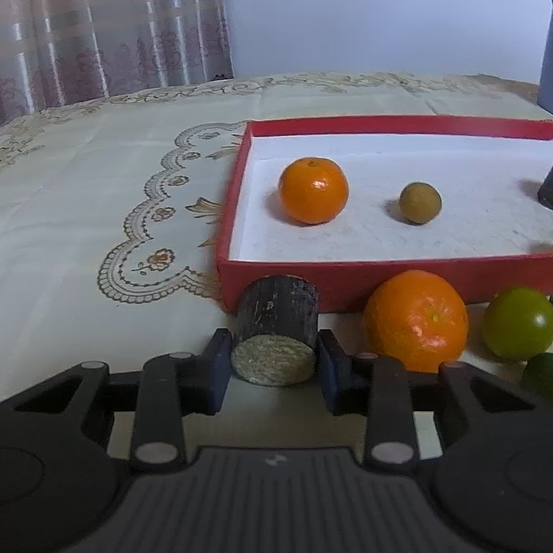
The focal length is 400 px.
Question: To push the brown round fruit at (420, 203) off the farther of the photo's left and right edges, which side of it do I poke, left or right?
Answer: Right

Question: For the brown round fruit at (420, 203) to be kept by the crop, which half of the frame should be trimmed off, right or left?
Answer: Left

